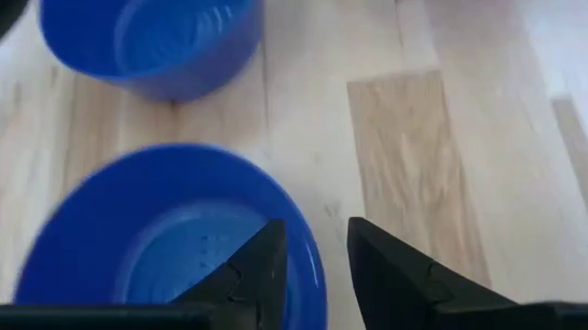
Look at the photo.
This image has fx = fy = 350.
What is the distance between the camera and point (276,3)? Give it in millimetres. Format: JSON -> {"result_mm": 215}
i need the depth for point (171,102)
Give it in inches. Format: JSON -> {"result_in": 8.1}
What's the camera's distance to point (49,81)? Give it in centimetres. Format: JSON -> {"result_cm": 22.8}
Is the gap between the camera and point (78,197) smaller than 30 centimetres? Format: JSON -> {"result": true}
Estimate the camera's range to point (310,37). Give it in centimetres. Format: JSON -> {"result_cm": 20.3}
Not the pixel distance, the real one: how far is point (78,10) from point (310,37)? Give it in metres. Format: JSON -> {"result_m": 0.134}
